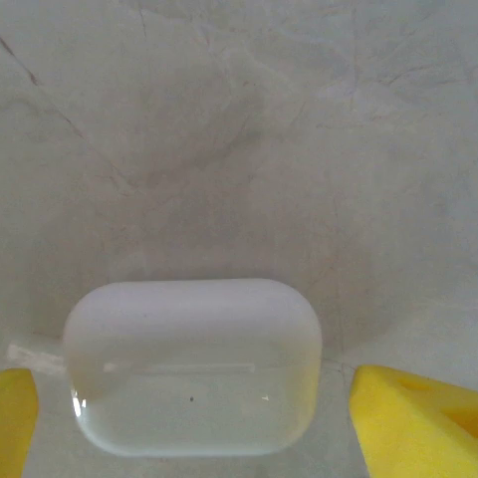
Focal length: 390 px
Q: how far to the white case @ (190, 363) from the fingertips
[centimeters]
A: Something like 1 centimeter.
